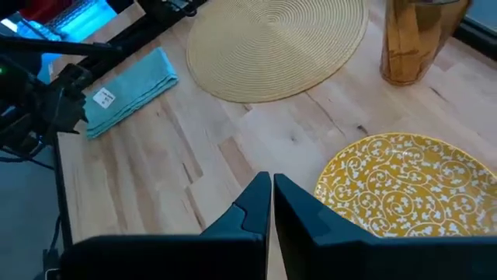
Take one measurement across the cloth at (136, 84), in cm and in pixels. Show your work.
Real size: about 22.2 cm
Opposite edges: (88, 118), (169, 63)
Apparent size = sqrt((169 - 88)^2 + (118 - 63)^2) = 98 px
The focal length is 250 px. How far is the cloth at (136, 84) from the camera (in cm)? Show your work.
Depth = focal length * real size / apparent size = 250 * 22.2 / 98 = 56.6 cm
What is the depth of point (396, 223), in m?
0.307
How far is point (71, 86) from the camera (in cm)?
44.6
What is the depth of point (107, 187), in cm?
47.3
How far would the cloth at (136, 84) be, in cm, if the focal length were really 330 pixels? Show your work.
Depth = focal length * real size / apparent size = 330 * 22.2 / 98 = 74.8 cm
